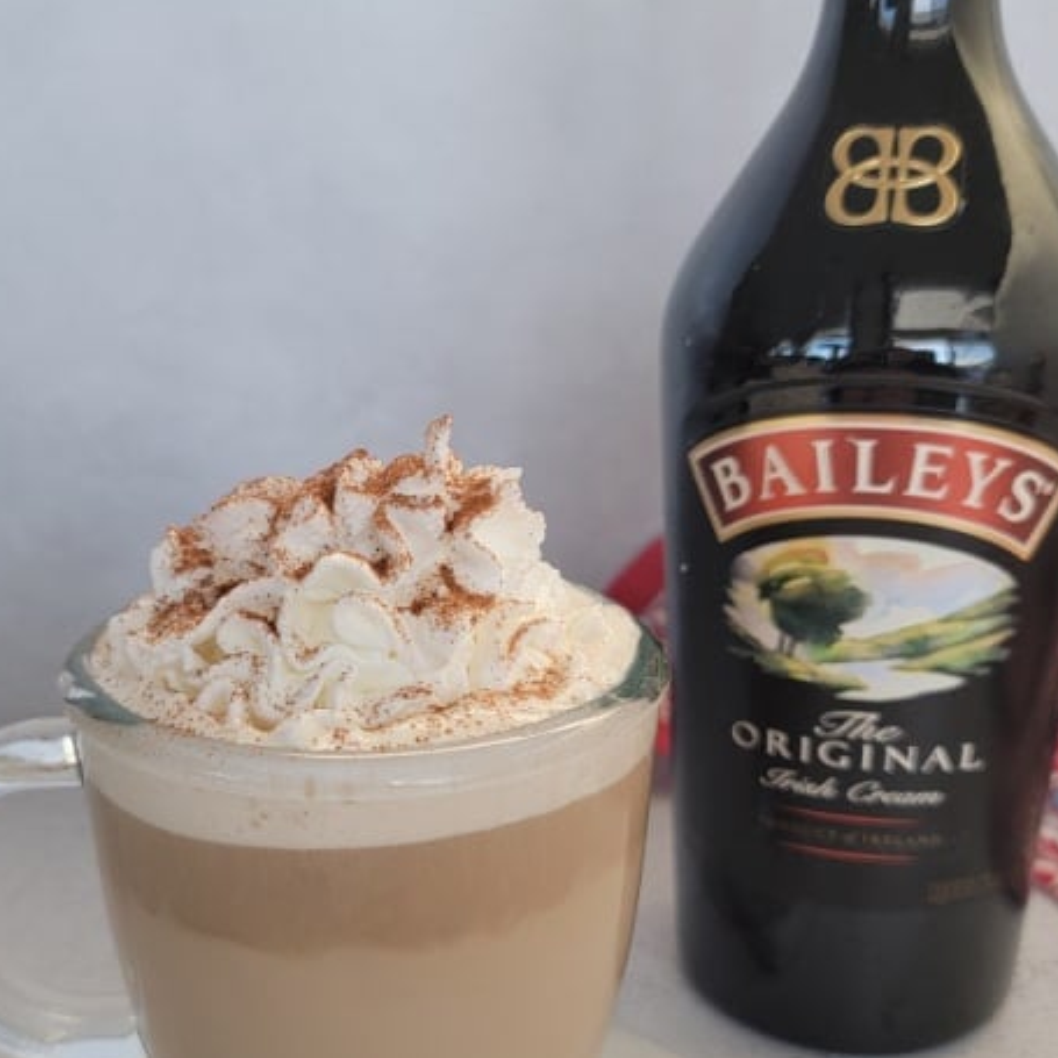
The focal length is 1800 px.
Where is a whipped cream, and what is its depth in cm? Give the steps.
Location: (361, 612)
Endpoints: (105, 631), (612, 603)
Apparent size = sqrt((612 - 105)^2 + (631 - 603)^2) = 508 px
Physical size ≈ 8.0 cm
Depth = focal length * physical size / apparent size = 1800 * 8.0 / 508 = 28.3 cm
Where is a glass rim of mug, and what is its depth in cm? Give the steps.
Location: (517, 733)
Endpoints: (66, 705), (661, 696)
Apparent size = sqrt((661 - 66)^2 + (705 - 696)^2) = 595 px
Physical size ≈ 9.4 cm
Depth = focal length * physical size / apparent size = 1800 * 9.4 / 595 = 28.4 cm
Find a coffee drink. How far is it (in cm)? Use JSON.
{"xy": [345, 852], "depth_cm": 26.5}
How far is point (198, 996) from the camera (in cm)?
28.4
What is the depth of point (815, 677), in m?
0.34
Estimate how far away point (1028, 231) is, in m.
0.33
